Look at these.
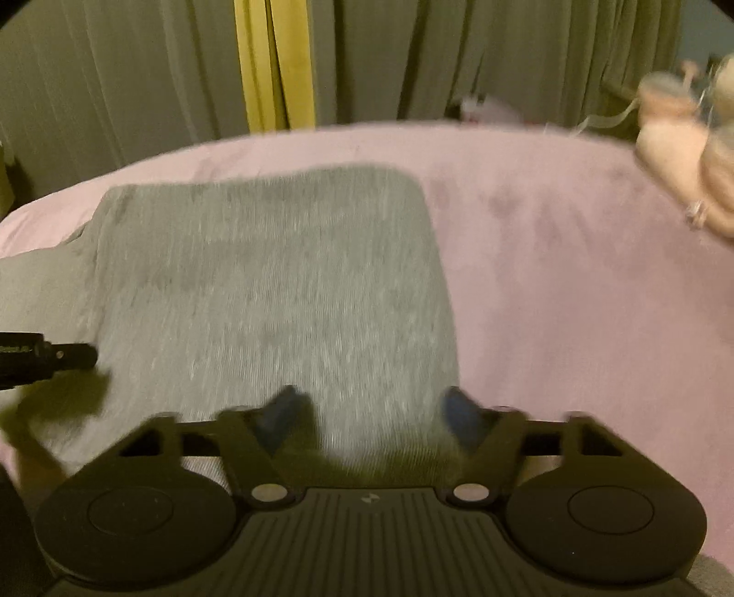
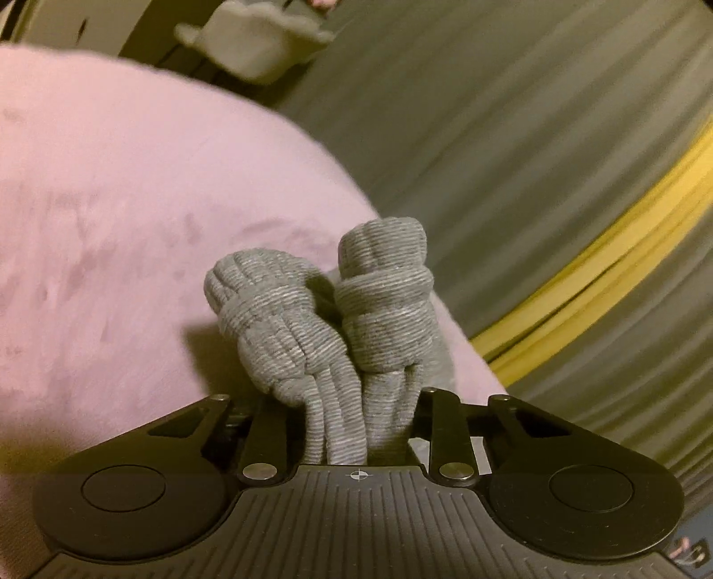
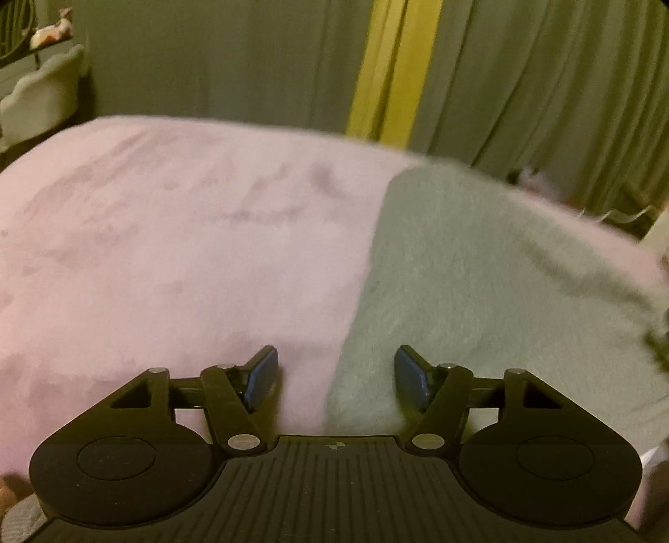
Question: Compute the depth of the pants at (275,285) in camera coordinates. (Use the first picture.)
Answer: Approximately 199 mm.

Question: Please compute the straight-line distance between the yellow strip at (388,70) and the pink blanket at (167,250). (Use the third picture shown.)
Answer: It comes to 985 mm.

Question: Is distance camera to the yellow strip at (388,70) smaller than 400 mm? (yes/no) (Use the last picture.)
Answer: No

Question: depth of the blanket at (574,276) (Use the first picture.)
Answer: The blanket at (574,276) sits about 235 mm away.

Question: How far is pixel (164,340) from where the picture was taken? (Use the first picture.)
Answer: Around 180 mm.

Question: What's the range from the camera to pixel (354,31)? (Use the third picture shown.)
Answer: Somewhere near 767 mm.

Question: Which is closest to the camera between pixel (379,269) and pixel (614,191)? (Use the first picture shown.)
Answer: That's pixel (379,269).

